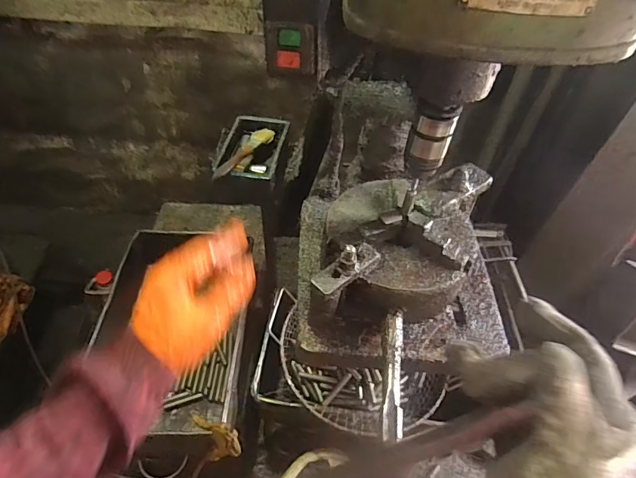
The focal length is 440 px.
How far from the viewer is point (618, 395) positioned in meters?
0.283

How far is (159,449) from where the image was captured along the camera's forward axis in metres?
0.903

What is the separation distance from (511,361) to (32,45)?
162.5 centimetres

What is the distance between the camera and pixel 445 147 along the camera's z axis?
18.65 inches

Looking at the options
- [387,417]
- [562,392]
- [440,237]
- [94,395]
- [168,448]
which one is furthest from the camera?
[168,448]

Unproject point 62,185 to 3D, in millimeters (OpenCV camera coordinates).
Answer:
(-1063, -222, 1727)

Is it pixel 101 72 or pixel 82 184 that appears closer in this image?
pixel 101 72

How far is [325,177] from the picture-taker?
712 millimetres

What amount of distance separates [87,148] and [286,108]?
0.832m

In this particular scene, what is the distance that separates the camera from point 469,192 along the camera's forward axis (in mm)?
621

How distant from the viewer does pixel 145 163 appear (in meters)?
1.718

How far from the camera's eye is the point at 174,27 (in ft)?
4.121

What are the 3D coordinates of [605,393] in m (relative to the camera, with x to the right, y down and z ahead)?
(0.175, 0.094, 0.283)

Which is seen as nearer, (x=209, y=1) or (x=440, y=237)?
(x=440, y=237)

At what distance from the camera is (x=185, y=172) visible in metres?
1.775

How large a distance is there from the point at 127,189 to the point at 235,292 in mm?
1707

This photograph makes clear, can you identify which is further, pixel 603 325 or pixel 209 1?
pixel 603 325

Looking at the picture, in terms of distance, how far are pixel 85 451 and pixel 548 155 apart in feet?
4.850

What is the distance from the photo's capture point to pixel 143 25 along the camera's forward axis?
4.023ft

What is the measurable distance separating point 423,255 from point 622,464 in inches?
12.85

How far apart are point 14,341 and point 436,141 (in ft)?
4.012

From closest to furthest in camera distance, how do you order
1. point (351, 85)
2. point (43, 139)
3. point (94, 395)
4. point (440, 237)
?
point (94, 395), point (440, 237), point (351, 85), point (43, 139)

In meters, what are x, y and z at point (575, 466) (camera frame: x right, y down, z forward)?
(0.136, 0.121, 0.246)
